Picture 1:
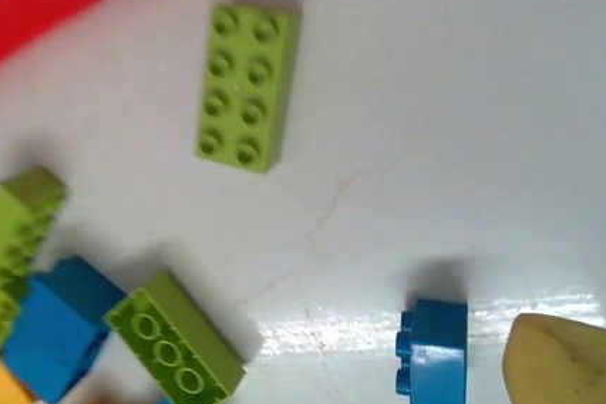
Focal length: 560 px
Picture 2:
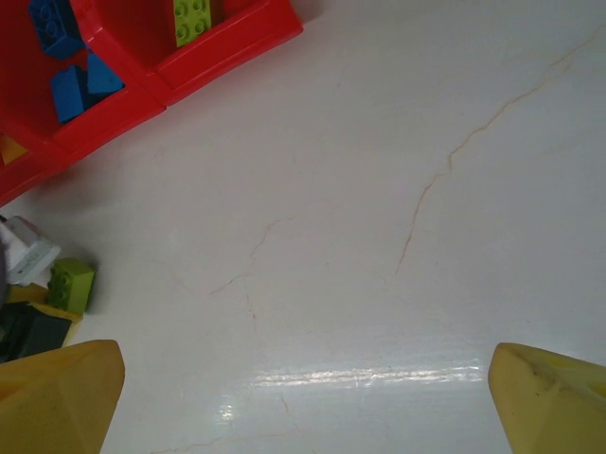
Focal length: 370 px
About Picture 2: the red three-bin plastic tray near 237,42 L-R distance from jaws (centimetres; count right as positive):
-4.6
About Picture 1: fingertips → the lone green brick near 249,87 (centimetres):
13.3
